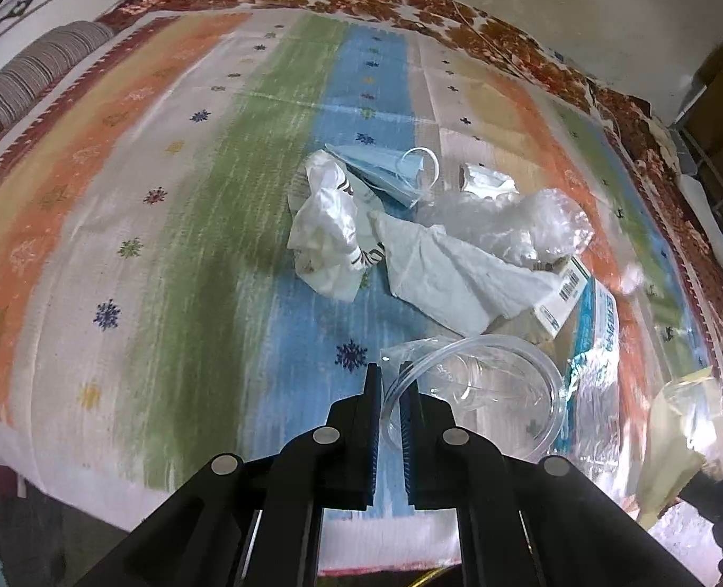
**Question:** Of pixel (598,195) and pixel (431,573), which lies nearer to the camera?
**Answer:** Pixel (431,573)

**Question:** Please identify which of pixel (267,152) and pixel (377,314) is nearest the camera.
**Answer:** Pixel (377,314)

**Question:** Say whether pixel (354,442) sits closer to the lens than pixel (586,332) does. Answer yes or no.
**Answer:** Yes

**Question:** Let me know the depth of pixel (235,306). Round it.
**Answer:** 22 cm

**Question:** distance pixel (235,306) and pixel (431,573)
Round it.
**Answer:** 24 cm

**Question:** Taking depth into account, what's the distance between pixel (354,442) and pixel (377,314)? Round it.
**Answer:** 16 cm

